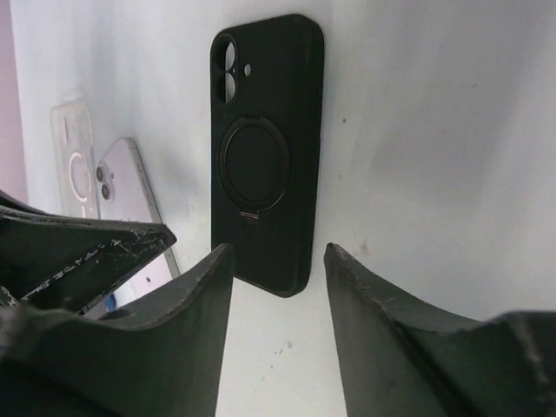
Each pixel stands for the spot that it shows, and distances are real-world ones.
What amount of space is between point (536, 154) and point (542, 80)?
27 millimetres

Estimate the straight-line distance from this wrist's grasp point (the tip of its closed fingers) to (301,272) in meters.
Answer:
0.051

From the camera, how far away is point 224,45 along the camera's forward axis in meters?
0.197

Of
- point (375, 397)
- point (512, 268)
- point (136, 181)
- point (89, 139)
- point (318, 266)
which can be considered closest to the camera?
point (375, 397)

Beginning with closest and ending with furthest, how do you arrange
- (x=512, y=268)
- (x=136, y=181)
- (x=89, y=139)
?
(x=512, y=268) → (x=136, y=181) → (x=89, y=139)

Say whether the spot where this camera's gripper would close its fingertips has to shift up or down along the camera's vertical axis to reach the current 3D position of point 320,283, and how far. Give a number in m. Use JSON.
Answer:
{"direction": "down", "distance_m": 0.027}

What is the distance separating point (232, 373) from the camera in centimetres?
26.0

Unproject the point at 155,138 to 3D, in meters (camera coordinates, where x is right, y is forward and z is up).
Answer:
(-0.099, 0.276, 0.055)

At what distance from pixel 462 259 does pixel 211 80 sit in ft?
0.546

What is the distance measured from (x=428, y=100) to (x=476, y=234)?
0.061 m

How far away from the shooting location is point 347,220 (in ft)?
0.591

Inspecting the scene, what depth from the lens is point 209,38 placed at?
22.4 cm

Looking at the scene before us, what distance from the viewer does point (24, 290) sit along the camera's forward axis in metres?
0.169

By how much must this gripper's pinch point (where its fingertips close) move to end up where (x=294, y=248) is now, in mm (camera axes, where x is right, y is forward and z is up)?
(9, 44, -6)

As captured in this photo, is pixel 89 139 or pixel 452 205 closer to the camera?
pixel 452 205

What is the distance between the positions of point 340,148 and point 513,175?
7.6 cm

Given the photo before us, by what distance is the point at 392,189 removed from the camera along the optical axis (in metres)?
0.163

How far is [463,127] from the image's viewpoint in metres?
0.141

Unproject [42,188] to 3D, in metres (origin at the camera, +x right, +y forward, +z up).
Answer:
(-0.320, 0.460, 0.025)

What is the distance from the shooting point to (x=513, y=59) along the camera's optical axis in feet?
0.421

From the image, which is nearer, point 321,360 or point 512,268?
point 512,268

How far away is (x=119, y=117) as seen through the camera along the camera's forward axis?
30.8 centimetres

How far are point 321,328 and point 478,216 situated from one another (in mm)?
108

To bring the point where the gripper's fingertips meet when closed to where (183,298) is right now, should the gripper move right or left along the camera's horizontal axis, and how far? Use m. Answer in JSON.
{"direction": "left", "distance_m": 0.023}

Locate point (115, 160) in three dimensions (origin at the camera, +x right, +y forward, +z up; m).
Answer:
(-0.147, 0.306, 0.042)

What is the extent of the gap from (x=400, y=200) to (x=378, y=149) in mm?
26
